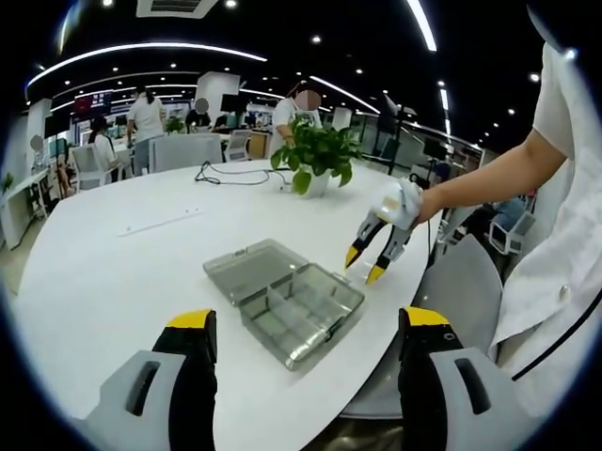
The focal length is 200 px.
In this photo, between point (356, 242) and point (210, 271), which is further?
point (356, 242)

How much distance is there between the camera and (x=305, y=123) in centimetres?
71.4

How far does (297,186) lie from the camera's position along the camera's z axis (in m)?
0.720

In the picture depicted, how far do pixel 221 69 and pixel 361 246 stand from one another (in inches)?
227.61

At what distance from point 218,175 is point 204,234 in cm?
54.0

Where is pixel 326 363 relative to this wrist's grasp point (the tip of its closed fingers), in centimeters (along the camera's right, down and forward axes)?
(2.6, 13.1, 10.7)

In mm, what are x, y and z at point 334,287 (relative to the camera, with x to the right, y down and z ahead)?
(49, 108, 325)

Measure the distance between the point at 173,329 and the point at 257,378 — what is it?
0.187 metres

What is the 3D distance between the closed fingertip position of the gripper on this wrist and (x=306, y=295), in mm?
227

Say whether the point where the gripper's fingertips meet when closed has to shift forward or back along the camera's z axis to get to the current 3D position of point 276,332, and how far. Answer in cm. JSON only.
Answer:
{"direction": "forward", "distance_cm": 14.1}

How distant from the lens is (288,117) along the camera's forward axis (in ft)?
4.546

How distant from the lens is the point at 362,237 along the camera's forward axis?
36.2 cm

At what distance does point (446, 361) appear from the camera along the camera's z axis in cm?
5.1

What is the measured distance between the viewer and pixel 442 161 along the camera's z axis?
4003 mm

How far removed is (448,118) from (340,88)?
9.865ft

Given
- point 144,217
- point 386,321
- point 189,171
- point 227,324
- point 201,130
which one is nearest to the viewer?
point 227,324

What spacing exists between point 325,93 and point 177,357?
6.025 metres

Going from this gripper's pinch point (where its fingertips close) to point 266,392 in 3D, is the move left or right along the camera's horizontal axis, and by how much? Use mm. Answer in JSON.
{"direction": "left", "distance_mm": 50}

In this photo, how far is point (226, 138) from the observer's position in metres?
2.640

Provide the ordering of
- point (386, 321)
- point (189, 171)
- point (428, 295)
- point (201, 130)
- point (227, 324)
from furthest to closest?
point (201, 130) → point (189, 171) → point (428, 295) → point (386, 321) → point (227, 324)

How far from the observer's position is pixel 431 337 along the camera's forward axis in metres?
0.070

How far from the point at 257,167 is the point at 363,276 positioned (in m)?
0.921

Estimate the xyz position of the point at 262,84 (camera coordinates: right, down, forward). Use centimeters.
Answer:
(-123.4, -407.0, 459.0)

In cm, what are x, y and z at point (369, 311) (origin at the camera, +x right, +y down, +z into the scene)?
(11.4, 15.5, 31.8)

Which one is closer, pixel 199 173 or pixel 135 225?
pixel 135 225

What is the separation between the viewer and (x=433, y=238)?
64.8 centimetres
